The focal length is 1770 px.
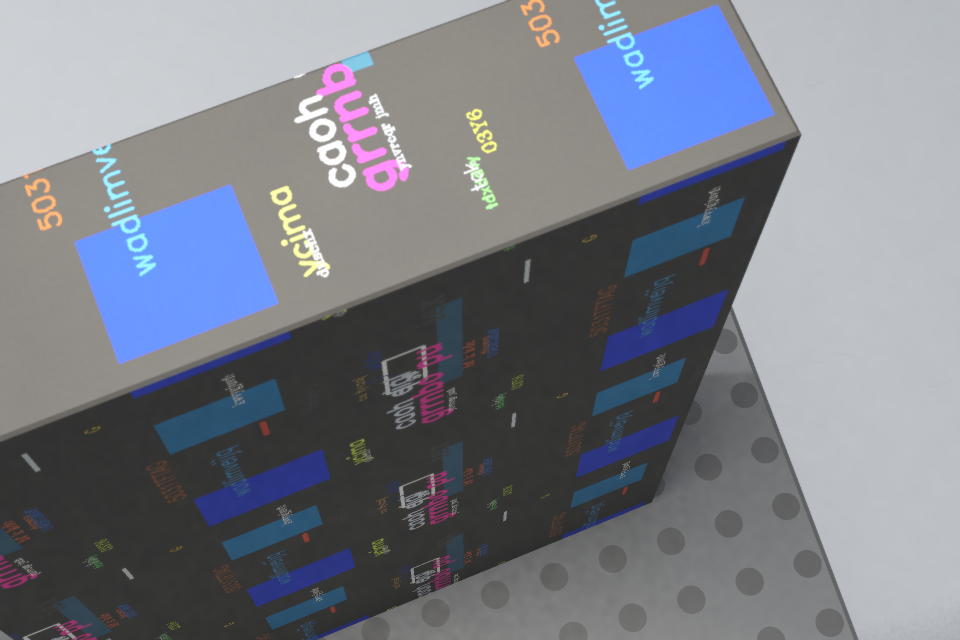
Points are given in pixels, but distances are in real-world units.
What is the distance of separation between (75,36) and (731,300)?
1.159 meters

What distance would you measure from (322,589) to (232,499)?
13.0cm

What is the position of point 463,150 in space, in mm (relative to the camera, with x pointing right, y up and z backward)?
(-3, 33, -340)

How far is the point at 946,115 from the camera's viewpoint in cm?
147.1

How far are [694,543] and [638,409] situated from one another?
139 millimetres

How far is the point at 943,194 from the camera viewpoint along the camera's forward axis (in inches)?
56.94

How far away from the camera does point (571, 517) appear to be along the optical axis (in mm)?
587

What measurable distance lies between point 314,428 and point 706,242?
0.310ft

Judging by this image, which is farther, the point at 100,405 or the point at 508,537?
the point at 508,537

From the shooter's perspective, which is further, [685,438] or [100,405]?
[685,438]

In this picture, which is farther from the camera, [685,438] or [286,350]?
[685,438]

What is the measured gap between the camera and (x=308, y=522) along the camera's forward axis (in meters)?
0.458

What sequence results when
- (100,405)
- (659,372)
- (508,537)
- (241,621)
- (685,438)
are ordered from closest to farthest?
(100,405), (659,372), (241,621), (508,537), (685,438)

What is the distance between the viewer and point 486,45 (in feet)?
1.143

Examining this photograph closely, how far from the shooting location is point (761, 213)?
377 mm

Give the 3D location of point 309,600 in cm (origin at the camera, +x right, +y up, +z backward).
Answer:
(-5.2, -8.6, -54.2)

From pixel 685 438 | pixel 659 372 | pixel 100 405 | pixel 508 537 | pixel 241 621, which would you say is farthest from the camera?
pixel 685 438

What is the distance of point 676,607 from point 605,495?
58 millimetres

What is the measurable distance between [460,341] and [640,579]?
25.8 centimetres

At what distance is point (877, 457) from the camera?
4.493 feet

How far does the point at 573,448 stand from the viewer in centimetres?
50.0

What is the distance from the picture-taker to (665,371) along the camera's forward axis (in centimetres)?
46.4

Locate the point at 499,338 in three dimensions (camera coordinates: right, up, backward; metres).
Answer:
(0.004, -0.004, -0.383)
